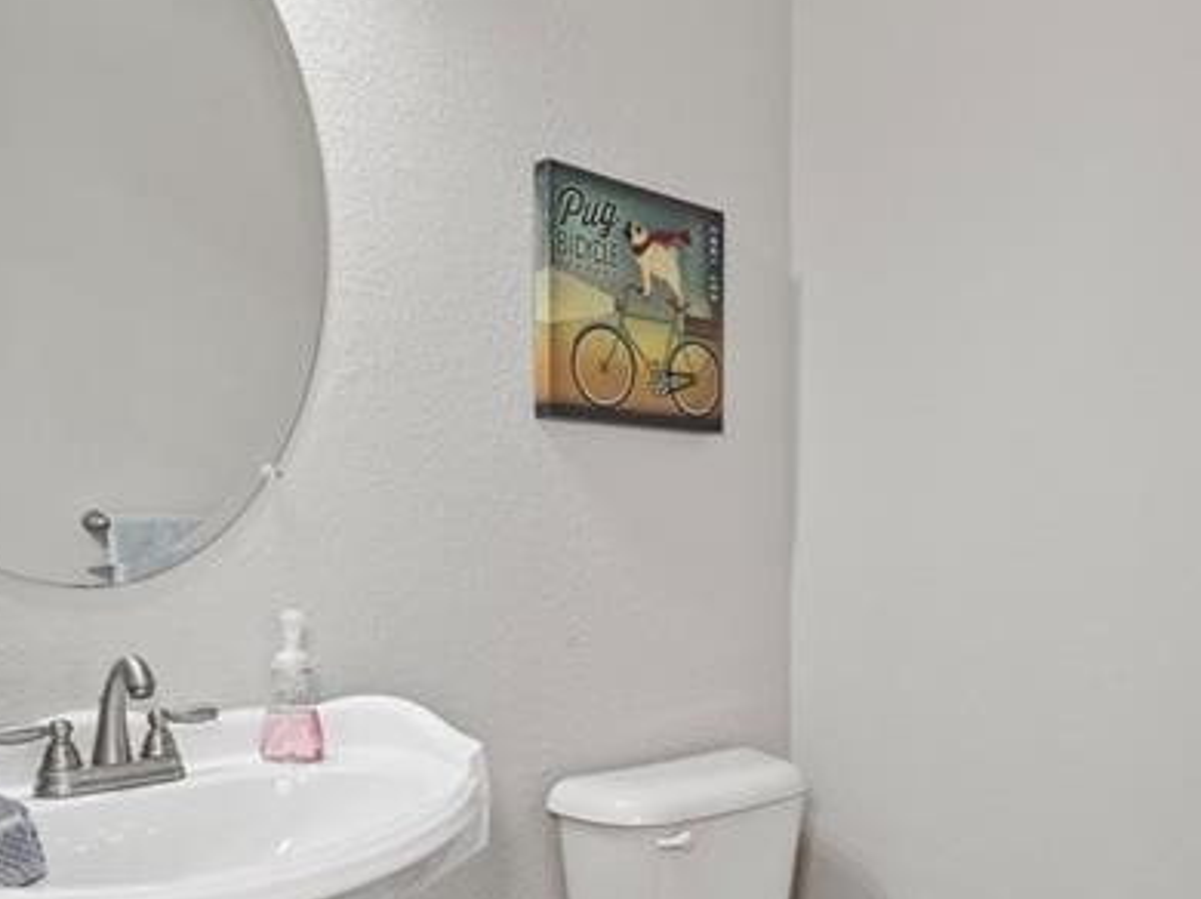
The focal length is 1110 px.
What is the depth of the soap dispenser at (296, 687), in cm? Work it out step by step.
Edges: (293, 608), (292, 765)
Real size: about 18.3 cm
Apparent size = sqrt((293 - 292)^2 + (765 - 608)^2) = 157 px
Depth = focal length * real size / apparent size = 1110 * 18.3 / 157 = 129.4 cm
